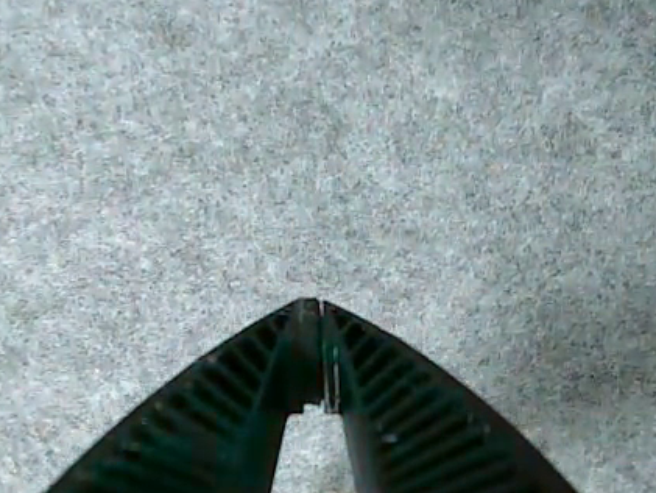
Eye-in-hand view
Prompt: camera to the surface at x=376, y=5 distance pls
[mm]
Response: 195

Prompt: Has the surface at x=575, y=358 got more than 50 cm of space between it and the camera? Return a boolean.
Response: False

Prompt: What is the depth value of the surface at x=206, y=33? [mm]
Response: 199

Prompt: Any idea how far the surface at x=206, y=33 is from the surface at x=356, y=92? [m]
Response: 0.046

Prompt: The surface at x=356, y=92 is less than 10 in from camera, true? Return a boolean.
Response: True

